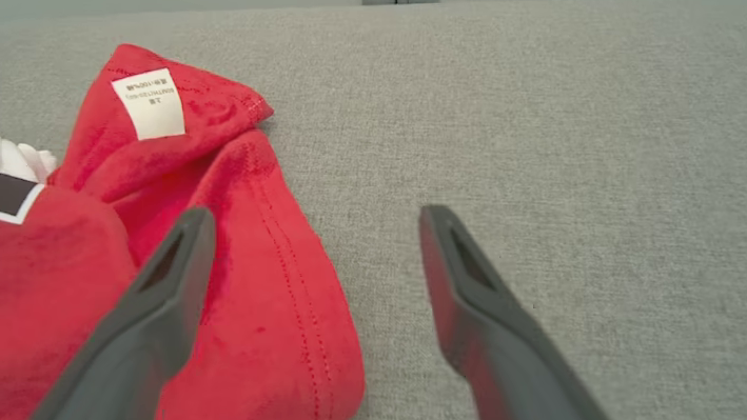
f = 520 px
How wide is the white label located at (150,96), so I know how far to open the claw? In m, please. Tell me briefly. For the white label located at (150,96), the width is 0.022 m.
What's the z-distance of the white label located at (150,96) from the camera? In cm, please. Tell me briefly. The camera is separated from the white label located at (150,96) by 22.7 cm.
